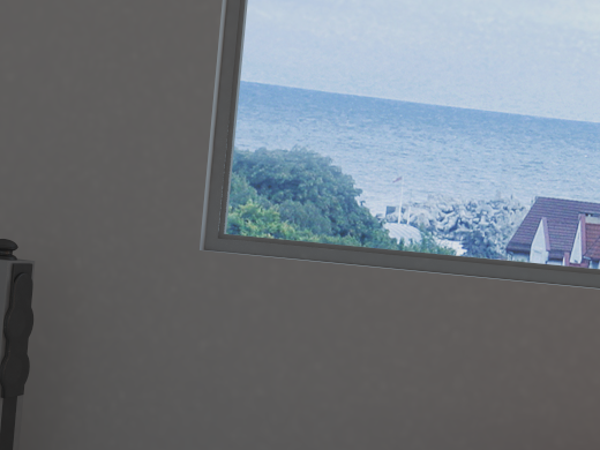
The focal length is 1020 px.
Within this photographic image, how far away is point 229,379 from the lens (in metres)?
3.90

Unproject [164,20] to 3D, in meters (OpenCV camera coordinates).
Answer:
(-0.52, -0.79, 3.93)

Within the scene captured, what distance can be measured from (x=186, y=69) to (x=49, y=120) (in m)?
0.58

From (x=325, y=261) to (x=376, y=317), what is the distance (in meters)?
0.30

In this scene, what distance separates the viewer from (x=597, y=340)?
12.5 feet

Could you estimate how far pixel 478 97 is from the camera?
3.97m

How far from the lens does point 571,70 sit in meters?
3.94

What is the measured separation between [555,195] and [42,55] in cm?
204

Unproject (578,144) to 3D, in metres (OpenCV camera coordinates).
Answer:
(1.03, -0.30, 3.94)

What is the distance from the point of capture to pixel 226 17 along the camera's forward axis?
13.2ft

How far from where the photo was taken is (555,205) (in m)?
3.94

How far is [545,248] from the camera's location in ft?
12.9

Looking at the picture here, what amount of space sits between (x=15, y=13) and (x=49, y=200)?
2.46ft

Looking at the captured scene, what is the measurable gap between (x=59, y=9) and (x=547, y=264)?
6.92 ft

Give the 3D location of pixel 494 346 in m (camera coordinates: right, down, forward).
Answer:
(0.71, 0.45, 3.82)

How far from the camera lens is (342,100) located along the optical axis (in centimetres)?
401

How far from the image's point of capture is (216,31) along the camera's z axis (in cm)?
392

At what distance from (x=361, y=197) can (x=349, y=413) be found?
32.5 inches
